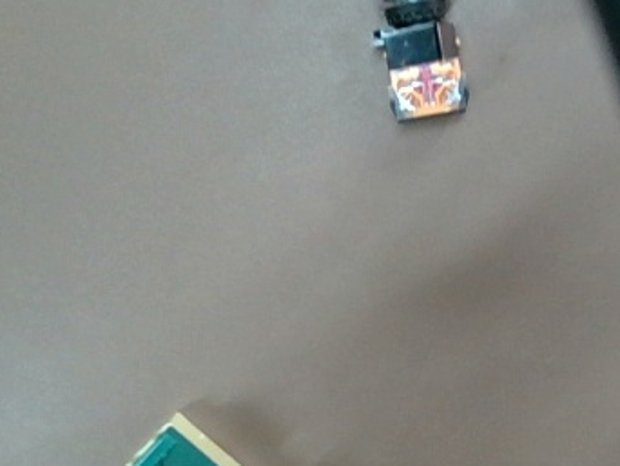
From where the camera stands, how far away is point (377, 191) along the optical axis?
36.8cm

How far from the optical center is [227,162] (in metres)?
0.38

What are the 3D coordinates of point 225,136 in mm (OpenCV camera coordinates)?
(-43, -49, 376)

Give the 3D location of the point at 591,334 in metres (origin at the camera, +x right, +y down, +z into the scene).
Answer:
(0.153, 0.055, 0.364)

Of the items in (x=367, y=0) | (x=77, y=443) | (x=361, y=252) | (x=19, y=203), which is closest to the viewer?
(x=367, y=0)

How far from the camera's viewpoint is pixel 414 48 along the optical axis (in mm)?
325

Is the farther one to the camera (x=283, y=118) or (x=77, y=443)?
(x=77, y=443)

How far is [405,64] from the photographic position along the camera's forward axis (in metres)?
0.33

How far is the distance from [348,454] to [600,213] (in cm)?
19.6

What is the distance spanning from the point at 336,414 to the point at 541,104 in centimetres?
20.3

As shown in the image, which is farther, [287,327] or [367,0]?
[287,327]

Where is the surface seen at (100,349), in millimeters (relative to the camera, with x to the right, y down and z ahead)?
(-119, 67, 413)

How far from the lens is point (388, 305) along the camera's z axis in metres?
0.38

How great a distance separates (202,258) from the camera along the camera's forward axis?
39.1 centimetres

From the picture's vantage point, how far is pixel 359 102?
1.183 ft

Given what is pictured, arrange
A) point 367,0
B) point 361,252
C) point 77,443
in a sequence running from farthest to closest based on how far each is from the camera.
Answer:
point 77,443 > point 361,252 > point 367,0

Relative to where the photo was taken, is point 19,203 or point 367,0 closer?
point 367,0

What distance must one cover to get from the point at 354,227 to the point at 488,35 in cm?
11.8

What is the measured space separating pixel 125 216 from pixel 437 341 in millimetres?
183

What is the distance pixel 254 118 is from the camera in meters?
0.37

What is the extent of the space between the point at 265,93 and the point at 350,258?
0.315ft

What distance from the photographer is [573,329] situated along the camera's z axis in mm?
365

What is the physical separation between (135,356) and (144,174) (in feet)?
0.34
